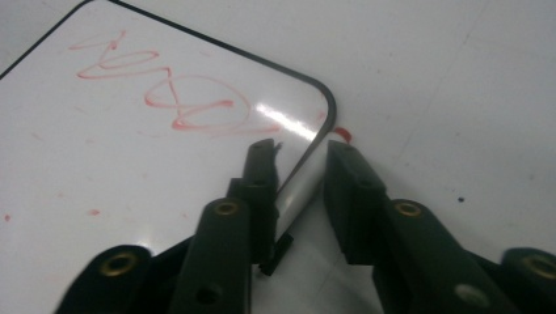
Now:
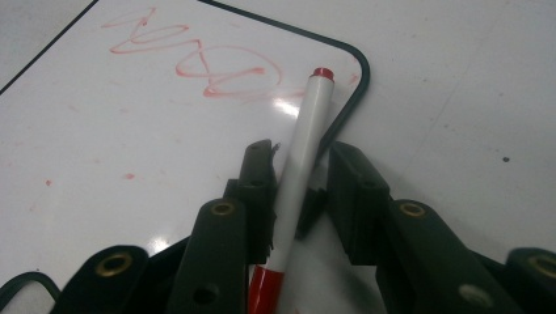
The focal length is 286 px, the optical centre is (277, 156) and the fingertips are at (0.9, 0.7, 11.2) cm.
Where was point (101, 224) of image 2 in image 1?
[63, 264]
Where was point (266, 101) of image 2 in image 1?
[236, 136]
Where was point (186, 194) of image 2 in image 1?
[153, 233]
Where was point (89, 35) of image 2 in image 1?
[56, 57]
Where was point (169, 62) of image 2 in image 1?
[138, 90]
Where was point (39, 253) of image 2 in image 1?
out of view
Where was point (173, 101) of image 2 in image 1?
[141, 132]
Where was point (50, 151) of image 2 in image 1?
[10, 182]
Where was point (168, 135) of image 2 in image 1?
[135, 169]
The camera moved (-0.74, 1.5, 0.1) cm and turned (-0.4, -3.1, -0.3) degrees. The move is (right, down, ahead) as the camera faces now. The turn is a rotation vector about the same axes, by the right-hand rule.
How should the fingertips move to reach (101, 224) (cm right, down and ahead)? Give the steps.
Same point in image 1: (63, 264)
Lens distortion: small
With the camera's turn undone = (63, 264) rotated by (0.4, 3.1, 0.3) degrees = (86, 257)
Parallax in y = 257 - 224 = 33 px
Pixels from centre = 257 - 156 = 101 px
Depth = (focal length × move down - pixels from centre × move ahead) / parallax = (286 × 1.5 - 101 × 0.1) / 33 = (429 - 10.1) / 33 = 418.9 / 33 = 12.7 cm
Right of the camera = (x - centre x) × depth / focal length = (101 - 277) × 12.7 / 286 = -7.8 cm
Down from the camera = (y - centre y) × depth / focal length = (224 - 156) × 12.7 / 286 = 3.0 cm
From the fingertips = (right, down, depth) - fingertips = (-7.8, 3.0, 12.7) - (0.9, 0.7, 11.2) = (-8.7, 2.3, 1.5) cm
Between the fingers? no
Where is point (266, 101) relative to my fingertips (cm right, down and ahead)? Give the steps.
Same point in image 1: (236, 136)
Lens distortion: small
With the camera's turn undone = (236, 136) rotated by (0.4, 3.1, 0.3) degrees = (252, 134)
Parallax in y = 134 - 101 = 33 px
Pixels from centre = 134 - 156 = -22 px
Depth = (focal length × move down - pixels from centre × move ahead) / parallax = (286 × 1.5 - (-22) × 0.1) / 33 = (429 - (-2.2)) / 33 = 431.2 / 33 = 13.1 cm
Right of the camera = (x - centre x) × depth / focal length = (266 - 277) × 13.1 / 286 = -0.5 cm
Down from the camera = (y - centre y) × depth / focal length = (101 - 156) × 13.1 / 286 = -2.5 cm
From the fingertips = (right, down, depth) - fingertips = (-0.5, -2.5, 13.1) - (0.9, 0.7, 11.2) = (-1.4, -3.2, 1.9) cm
Between the fingers? no
